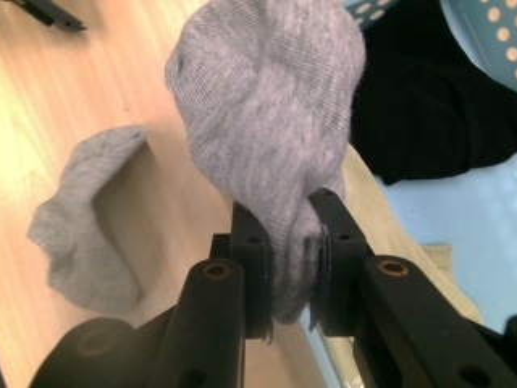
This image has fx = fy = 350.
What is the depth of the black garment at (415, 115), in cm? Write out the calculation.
Physical size ~ 10.3 cm
Opposite edges: (366, 164), (470, 62)
Size in the image = sqrt((470 - 366)**2 + (164 - 62)**2) = 146 px
Distance = focal length * physical size / size in the image = 350 * 10.3 / 146 = 24.7 cm
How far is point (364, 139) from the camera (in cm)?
24.5
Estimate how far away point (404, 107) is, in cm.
24.1
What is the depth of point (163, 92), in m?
0.256
